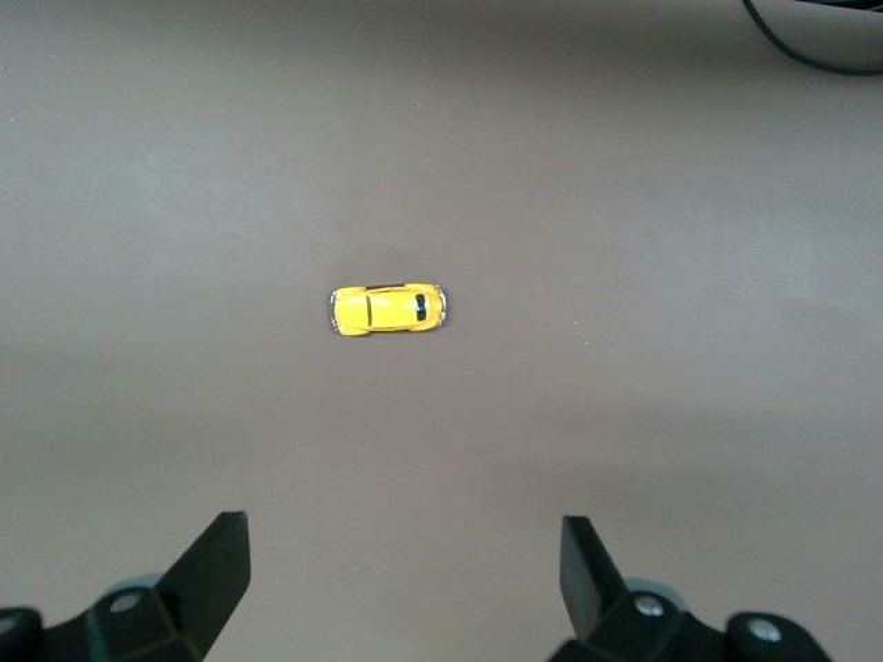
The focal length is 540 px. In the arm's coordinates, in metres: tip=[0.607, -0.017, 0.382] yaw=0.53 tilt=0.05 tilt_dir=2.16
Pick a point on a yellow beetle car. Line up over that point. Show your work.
Yellow beetle car: at (411, 306)
Going straight down, the gripper lands at: (432, 366)
Gap right in the image ~ -0.018 m
Gap up in the image ~ 0.062 m
Image right, in the arm's axes = (cos(yaw), sin(yaw)) = (cos(0.53), sin(0.53)) = (0.863, 0.506)
Image up, in the arm's axes = (-sin(yaw), cos(yaw)) = (-0.506, 0.863)
Move = gap right * image right + gap up * image up = -0.018 * (0.863, 0.506) + 0.062 * (-0.506, 0.863) = (-0.047, 0.044) m
Target = tip + move = (0.607, -0.017) + (-0.047, 0.044) = (0.560, 0.027) m
Length of the move = sqrt((-0.047)**2 + 0.044**2) = 0.064 m
Lined up already (within 0.02 m)? 0.064 >= 0.02, so no
